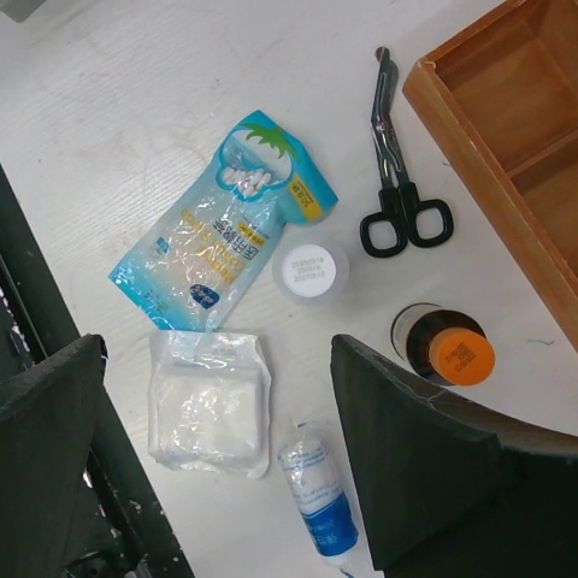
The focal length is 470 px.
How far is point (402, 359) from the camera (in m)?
0.337
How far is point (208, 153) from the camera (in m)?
0.358
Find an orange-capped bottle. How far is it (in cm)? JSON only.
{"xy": [443, 343], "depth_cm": 24.3}
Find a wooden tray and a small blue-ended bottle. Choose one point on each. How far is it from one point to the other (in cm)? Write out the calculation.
Wooden tray: pixel (509, 96), depth ≈ 31.5 cm
Small blue-ended bottle: pixel (312, 475), depth ≈ 32.2 cm
Difference across the image ≈ 29.0 cm
Depth difference = 32.2 − 31.5 = 0.7 cm
Distance = √(difference across the image² + depth difference²) = √(29.0² + 0.7²) = 29.0 cm
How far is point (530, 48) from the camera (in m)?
0.311
